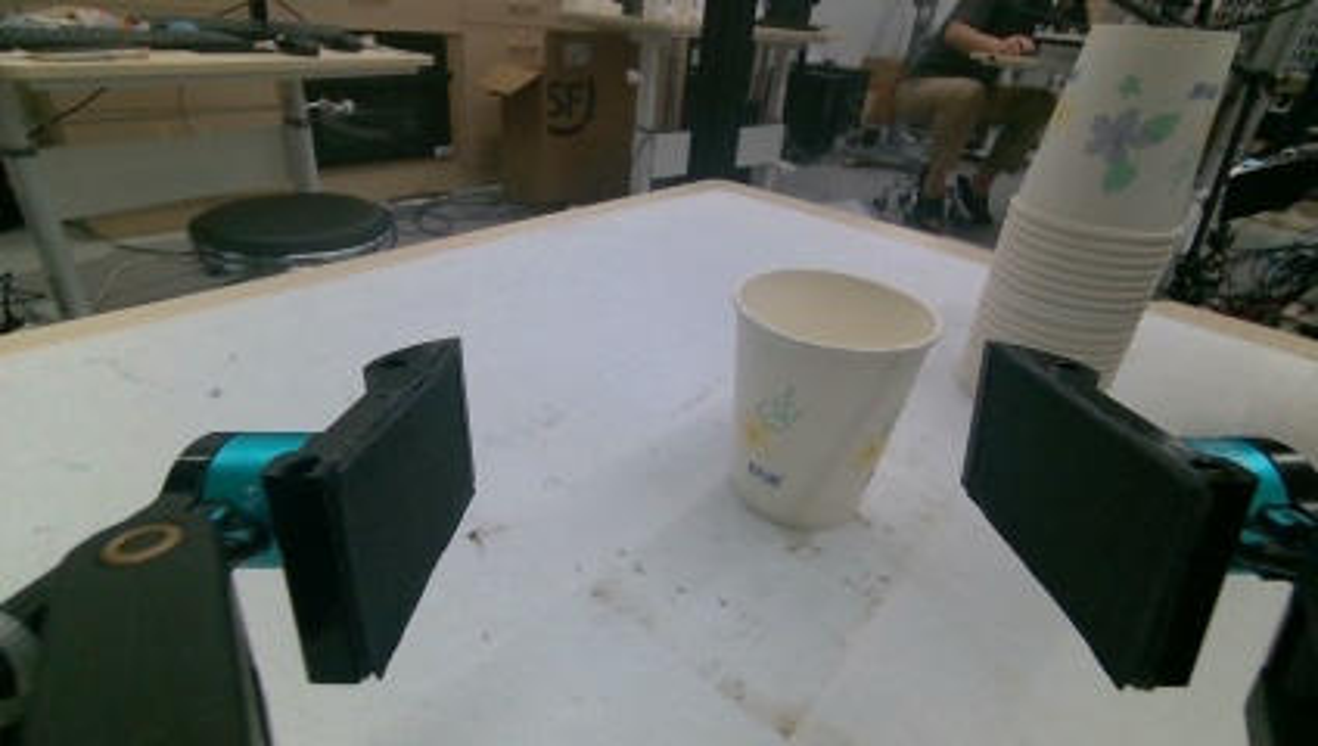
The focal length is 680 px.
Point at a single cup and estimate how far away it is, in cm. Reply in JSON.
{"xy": [831, 390], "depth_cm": 21.9}
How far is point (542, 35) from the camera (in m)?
2.56
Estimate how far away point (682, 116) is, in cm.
249.7
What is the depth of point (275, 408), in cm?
29.2
